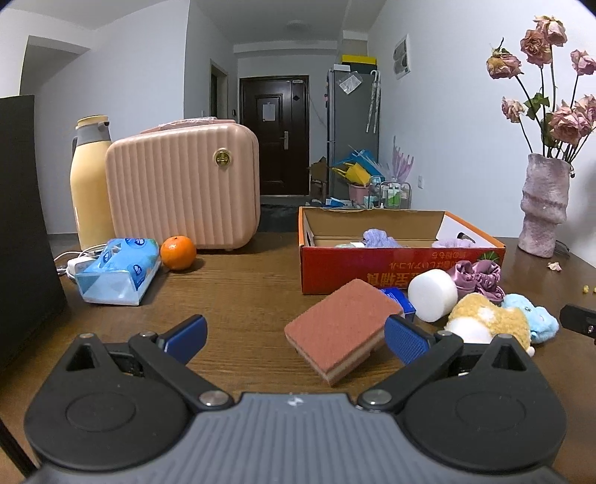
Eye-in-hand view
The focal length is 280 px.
The pale underlayer at (355, 359) lies at roughly 23.1 cm from the camera.
Seen from the camera, the spot at (97, 182) lies at a depth of 47.3 cm.
Of the orange fruit at (177, 252) and the spot at (355, 135), the camera is farther from the spot at (355, 135).
The orange fruit at (177, 252) lies at a distance from the pale underlayer at (355, 359) of about 33.0 cm.
The vector from the spot at (200, 390) to the spot at (290, 142) has a length of 485.8 cm.
Seen from the camera, the spot at (290, 142) lies at a depth of 454.7 cm.
